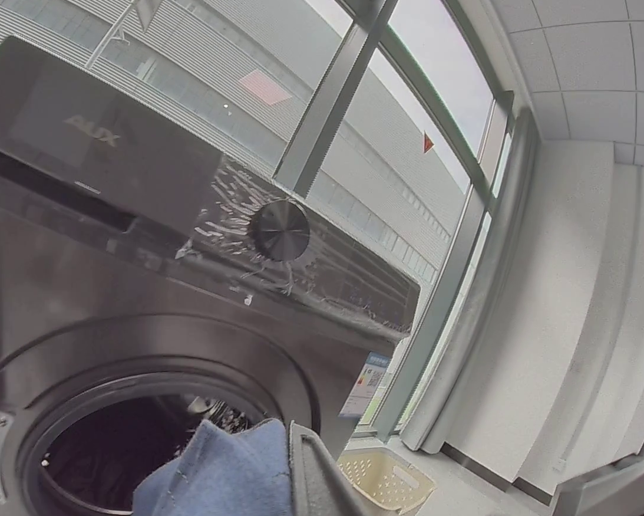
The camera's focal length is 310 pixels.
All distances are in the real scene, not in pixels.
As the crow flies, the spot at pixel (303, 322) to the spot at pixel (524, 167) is 271 centimeters.
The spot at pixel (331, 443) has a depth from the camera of 43 centimeters.
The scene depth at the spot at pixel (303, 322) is 34 centimeters.
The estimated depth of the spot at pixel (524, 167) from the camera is 228 centimeters.
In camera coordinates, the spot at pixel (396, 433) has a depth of 209 centimeters.
